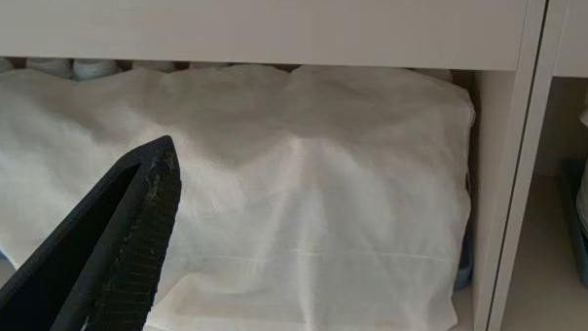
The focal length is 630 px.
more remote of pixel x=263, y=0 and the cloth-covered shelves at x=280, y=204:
the cloth-covered shelves at x=280, y=204
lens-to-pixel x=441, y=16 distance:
54.7 centimeters
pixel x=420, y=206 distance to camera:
81.7 centimeters
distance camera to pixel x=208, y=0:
57.4 centimeters
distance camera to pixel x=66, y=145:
90.3 centimeters
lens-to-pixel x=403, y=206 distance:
81.8 centimeters
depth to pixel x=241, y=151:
82.9 centimeters
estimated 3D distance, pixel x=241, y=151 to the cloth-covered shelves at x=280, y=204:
8.5 centimeters
